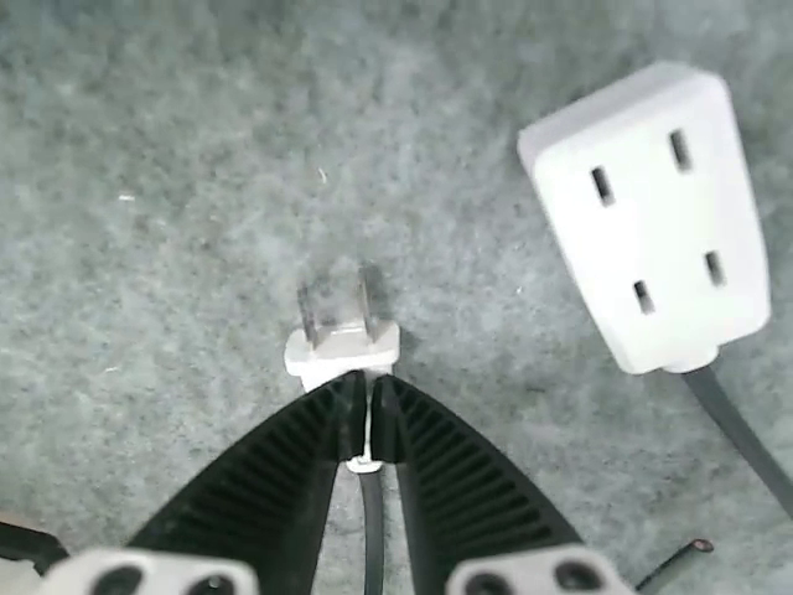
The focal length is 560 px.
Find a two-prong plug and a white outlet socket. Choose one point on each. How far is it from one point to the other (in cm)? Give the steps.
Two-prong plug: pixel (341, 339), depth ~ 12.1 cm
White outlet socket: pixel (644, 217), depth ~ 8.9 cm
Offset across the image ~ 5.6 cm
Depth offset = 12.1 - 8.9 = 3.2 cm
Total distance = sqrt(offset across the image**2 + depth offset**2) = sqrt(5.6**2 + 3.2**2) = 6.4 cm
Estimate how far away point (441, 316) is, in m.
0.118
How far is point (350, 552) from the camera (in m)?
0.155
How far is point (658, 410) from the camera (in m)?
0.126
